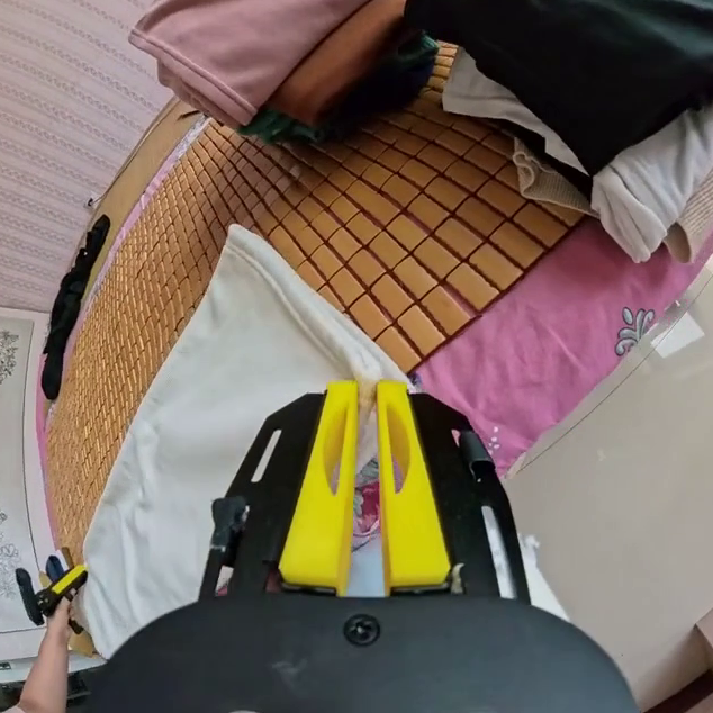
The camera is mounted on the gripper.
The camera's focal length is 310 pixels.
the point at (439,551) range from camera ... 5.8 cm
the point at (517,195) range from camera ... 22.6 cm
the point at (231,152) range from camera ... 51.7 cm
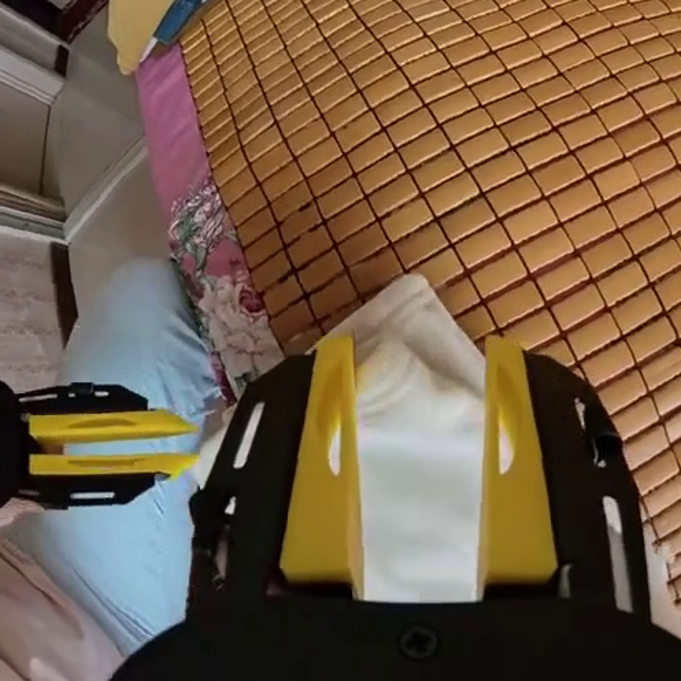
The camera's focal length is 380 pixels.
the point at (572,262) range from camera ... 23.9 cm
the point at (403,140) range from camera ... 28.7 cm
the point at (503,87) range from camera ... 25.8 cm
